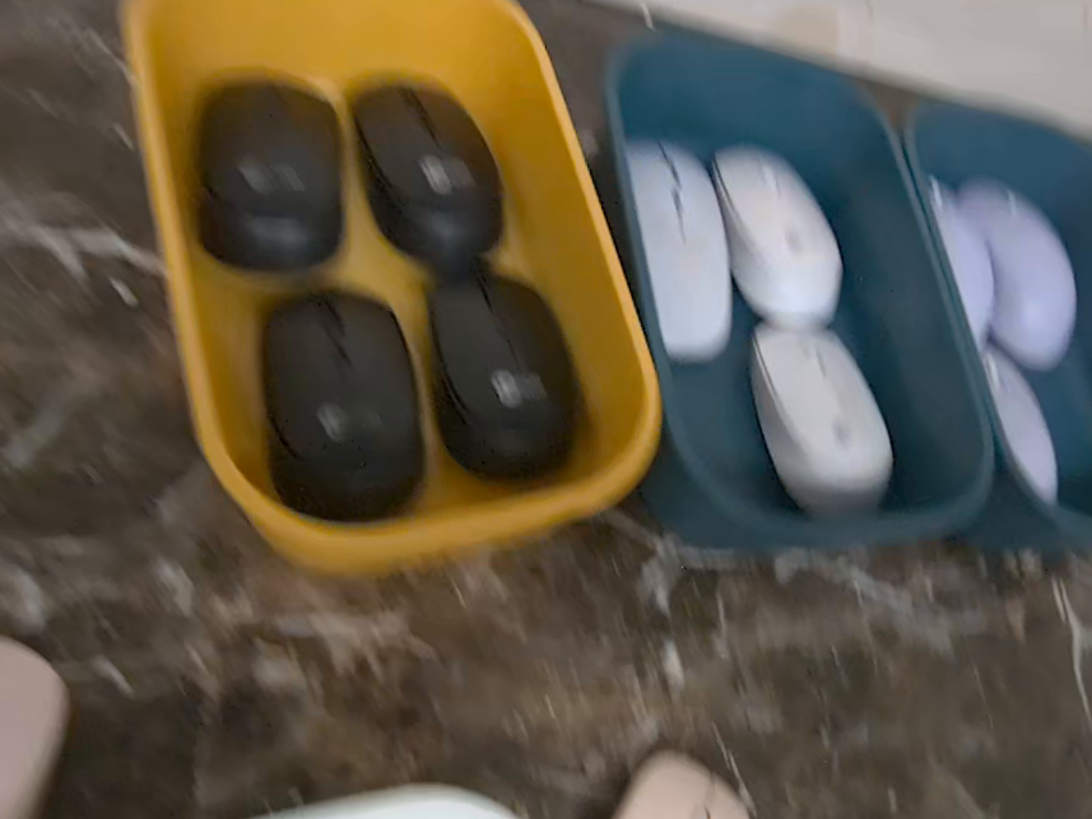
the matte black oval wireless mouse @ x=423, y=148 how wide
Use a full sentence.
Measured across, the matte black oval wireless mouse @ x=423, y=148 comes to 0.057 meters.

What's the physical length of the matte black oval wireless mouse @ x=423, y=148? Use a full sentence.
Taking its longest dimension, the matte black oval wireless mouse @ x=423, y=148 measures about 0.088 meters.

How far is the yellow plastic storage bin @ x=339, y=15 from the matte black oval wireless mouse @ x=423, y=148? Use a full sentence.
Measured point to point, the yellow plastic storage bin @ x=339, y=15 and the matte black oval wireless mouse @ x=423, y=148 are 0.066 meters apart.

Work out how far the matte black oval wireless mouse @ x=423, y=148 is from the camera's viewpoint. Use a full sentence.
Relative to the camera, the matte black oval wireless mouse @ x=423, y=148 sits at a depth of 0.375 meters.

